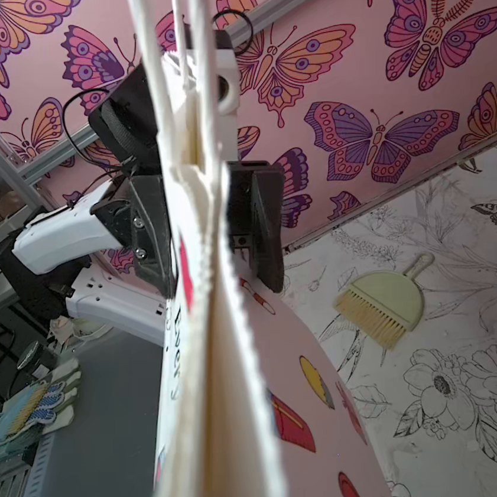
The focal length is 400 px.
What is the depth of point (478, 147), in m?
0.763
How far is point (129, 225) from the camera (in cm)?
38.8
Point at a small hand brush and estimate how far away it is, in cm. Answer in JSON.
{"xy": [380, 299], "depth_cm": 60.9}
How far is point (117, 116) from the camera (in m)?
0.322
